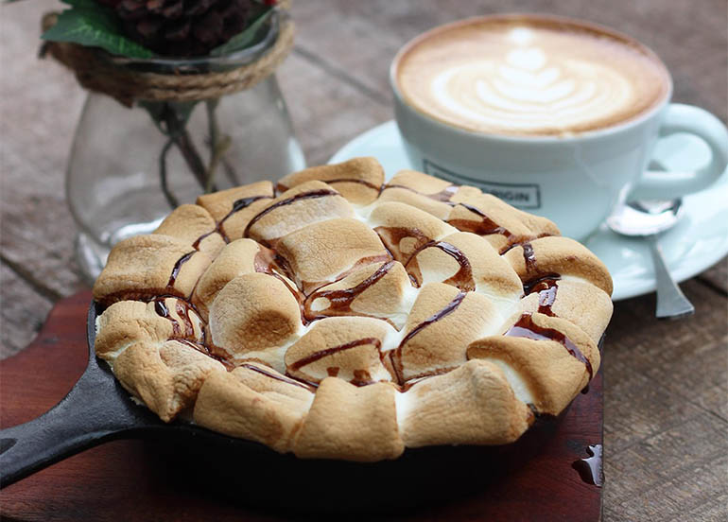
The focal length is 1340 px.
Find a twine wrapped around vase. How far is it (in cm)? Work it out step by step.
Location: (164, 82)
Endpoints: (44, 50), (273, 71)
Span in the image = √((273 − 44)² + (71 − 50)²) = 230 px
Physical span ≈ 8.2 cm
Depth = focal length × physical span ÷ span in the image = 1340 × 8.2 ÷ 230 = 47.8 cm
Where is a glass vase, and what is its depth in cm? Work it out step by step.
Location: (172, 150)
Endpoints: (70, 207), (280, 92)
Span in the image = √((280 − 70)² + (207 − 92)²) = 239 px
Physical span ≈ 9.2 cm
Depth = focal length × physical span ÷ span in the image = 1340 × 9.2 ÷ 239 = 51.6 cm
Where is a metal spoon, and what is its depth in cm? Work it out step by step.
Location: (650, 231)
Endpoints: (638, 201), (679, 317)
Span in the image = √((679 − 638)² + (317 − 201)²) = 123 px
Physical span ≈ 4.7 cm
Depth = focal length × physical span ÷ span in the image = 1340 × 4.7 ÷ 123 = 51.2 cm
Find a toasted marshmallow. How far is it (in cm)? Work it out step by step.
Location: (463, 408)
Endpoints: (400, 414), (524, 404)
Span in the image = √((524 − 400)² + (414 − 404)²) = 124 px
Physical span ≈ 3.4 cm
Depth = focal length × physical span ÷ span in the image = 1340 × 3.4 ÷ 124 = 36.7 cm
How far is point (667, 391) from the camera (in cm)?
45.5
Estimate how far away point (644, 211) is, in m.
0.530
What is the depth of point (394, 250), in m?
0.411
